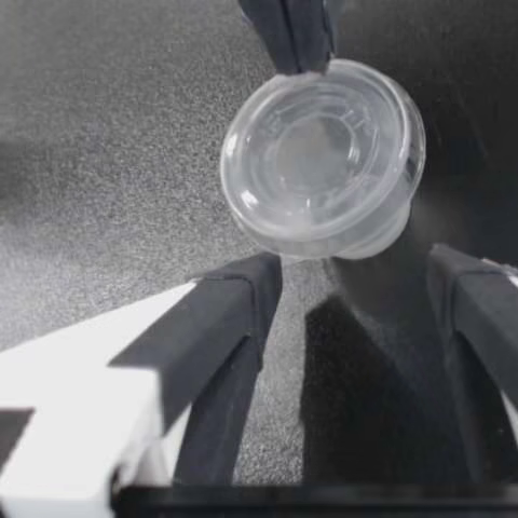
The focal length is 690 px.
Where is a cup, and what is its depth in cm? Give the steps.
Location: (322, 157)
Edge pixels: (220, 159), (424, 159)
Size in pixels = 424 - 220 = 204 px
Real size: about 4.3 cm
Distance from the camera = focal length * real size / size in pixels = 690 * 4.3 / 204 = 14.5 cm
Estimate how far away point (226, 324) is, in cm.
9.2
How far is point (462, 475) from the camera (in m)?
0.140
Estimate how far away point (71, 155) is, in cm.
21.2
